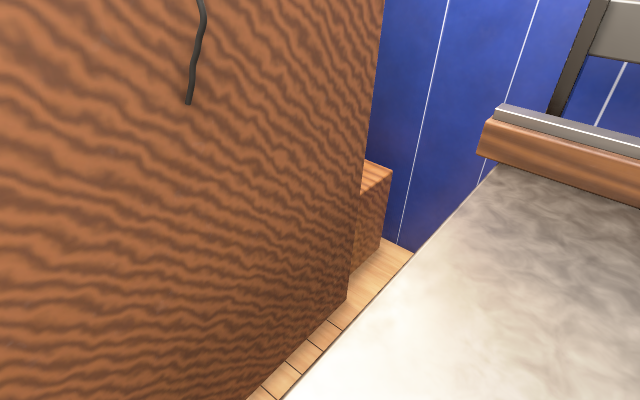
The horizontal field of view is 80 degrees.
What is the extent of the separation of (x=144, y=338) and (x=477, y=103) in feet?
4.22

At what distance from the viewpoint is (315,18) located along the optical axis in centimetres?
80.5

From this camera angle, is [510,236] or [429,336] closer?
[429,336]

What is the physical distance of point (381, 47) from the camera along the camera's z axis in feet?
5.06

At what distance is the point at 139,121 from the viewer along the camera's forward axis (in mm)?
589

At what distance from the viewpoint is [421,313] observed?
57.6 cm

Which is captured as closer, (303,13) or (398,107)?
(303,13)

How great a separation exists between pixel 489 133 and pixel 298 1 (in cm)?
57.2

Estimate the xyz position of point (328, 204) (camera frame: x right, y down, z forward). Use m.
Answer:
(0.026, 0.014, 1.168)

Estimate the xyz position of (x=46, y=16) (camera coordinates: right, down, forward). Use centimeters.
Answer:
(-32.2, -21.6, 44.9)

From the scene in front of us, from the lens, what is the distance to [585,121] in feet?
3.96

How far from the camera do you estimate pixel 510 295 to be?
0.61 meters

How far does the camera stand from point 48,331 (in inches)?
23.90

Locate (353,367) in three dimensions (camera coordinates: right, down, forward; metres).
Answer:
(0.044, 0.218, 0.497)

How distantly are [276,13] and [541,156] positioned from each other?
69.5 cm

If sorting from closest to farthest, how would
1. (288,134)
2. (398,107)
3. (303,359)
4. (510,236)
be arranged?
(510,236)
(288,134)
(303,359)
(398,107)

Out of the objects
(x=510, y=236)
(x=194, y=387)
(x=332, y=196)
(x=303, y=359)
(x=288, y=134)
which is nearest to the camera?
(x=510, y=236)

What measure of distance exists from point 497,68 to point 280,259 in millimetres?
976

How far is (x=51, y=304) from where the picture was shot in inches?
23.36

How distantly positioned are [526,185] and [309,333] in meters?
0.93

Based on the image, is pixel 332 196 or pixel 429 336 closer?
pixel 429 336

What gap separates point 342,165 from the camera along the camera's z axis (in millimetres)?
1141

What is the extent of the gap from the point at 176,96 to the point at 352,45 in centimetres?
49.9
